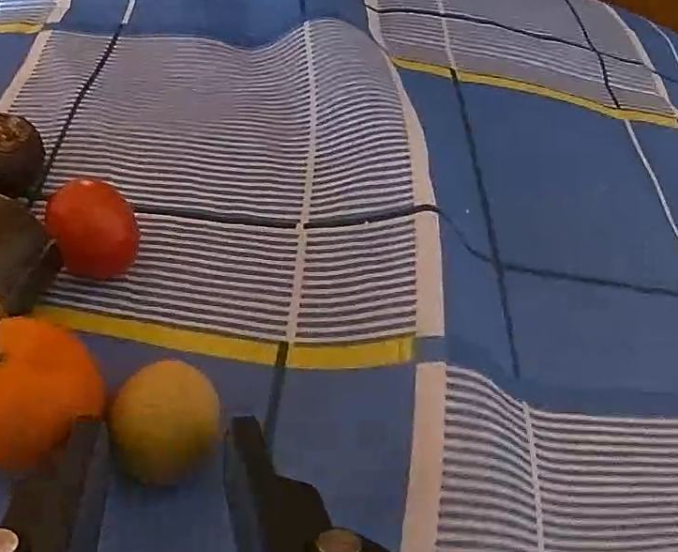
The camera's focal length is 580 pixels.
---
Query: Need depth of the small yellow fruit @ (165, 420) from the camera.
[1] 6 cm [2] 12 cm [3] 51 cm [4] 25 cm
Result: 2
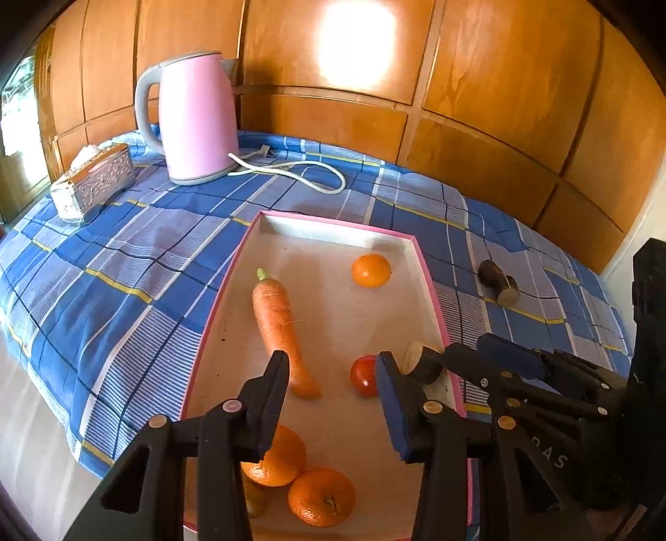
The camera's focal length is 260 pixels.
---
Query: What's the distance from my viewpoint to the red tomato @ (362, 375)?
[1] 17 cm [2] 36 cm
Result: 1
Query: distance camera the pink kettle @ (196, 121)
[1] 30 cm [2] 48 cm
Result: 1
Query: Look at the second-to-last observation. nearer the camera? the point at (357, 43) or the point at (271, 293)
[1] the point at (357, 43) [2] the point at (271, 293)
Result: 2
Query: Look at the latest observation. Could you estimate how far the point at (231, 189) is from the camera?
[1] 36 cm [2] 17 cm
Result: 1
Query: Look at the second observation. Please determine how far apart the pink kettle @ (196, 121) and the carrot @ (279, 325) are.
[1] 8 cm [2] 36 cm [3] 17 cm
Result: 2
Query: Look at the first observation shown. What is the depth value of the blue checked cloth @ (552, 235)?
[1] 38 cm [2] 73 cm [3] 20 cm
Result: 3
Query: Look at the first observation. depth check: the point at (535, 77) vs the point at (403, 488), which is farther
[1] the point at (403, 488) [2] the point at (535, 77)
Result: 2
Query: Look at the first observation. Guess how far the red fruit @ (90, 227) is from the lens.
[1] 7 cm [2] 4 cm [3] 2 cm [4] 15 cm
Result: 4
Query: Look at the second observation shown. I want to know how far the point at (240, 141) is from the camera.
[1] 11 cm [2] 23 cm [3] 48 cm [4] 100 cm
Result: 3
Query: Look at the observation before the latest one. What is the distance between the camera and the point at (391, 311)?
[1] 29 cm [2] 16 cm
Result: 2
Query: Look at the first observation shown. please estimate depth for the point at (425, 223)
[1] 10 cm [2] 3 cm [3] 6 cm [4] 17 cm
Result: 4
